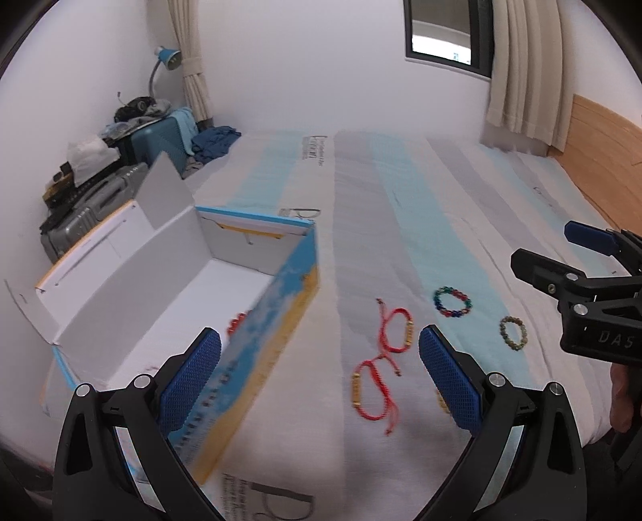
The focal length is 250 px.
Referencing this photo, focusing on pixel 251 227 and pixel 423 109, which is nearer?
pixel 251 227

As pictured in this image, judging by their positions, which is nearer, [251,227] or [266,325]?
[266,325]

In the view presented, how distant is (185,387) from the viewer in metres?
0.072

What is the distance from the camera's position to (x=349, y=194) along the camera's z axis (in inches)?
25.38

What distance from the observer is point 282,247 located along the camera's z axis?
1.169ft

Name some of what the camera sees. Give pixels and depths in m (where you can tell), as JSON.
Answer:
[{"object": "red bead bracelet", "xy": [234, 324]}, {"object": "open cardboard box", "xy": [280, 308], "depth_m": 0.271}, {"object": "multicoloured bead bracelet", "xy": [452, 302]}, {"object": "wooden headboard", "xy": [602, 152]}, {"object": "blue desk lamp", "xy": [166, 61]}, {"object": "olive bead bracelet", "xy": [512, 339]}]

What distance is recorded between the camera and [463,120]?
3.172 feet

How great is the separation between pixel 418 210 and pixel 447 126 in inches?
32.18

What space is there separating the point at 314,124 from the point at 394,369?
1118 millimetres

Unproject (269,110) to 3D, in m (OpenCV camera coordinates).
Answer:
(-0.239, -0.732, 1.007)

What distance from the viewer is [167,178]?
372mm

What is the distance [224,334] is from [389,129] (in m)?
1.153

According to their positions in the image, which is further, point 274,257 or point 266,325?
point 274,257

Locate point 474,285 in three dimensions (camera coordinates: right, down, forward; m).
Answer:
(0.278, 0.041, 0.378)

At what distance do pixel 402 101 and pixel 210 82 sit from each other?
3.080ft

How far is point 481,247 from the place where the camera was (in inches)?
18.24

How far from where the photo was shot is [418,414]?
0.231 m

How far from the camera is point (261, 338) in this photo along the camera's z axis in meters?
0.240
